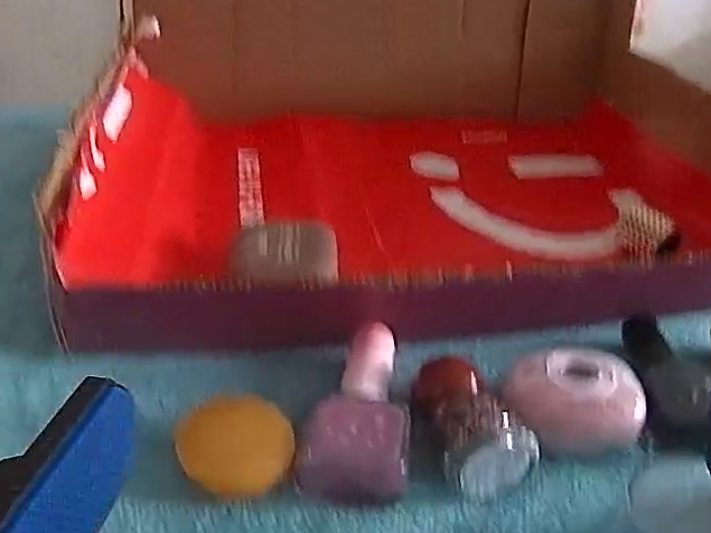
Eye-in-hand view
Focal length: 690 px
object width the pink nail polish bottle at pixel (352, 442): 3 cm
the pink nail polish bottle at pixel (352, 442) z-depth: 20 cm
